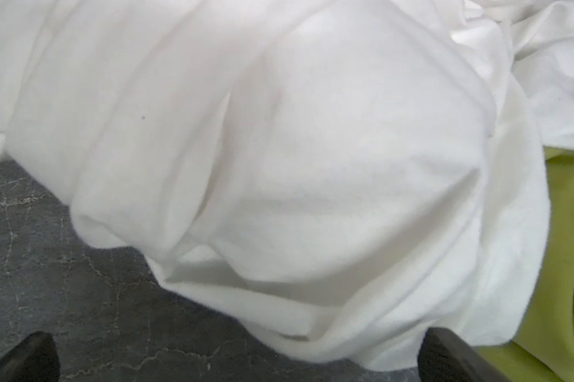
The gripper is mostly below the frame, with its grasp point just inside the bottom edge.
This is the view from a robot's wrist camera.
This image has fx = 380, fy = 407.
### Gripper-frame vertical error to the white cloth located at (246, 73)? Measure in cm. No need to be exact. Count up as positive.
6

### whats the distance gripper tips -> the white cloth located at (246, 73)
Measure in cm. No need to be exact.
7

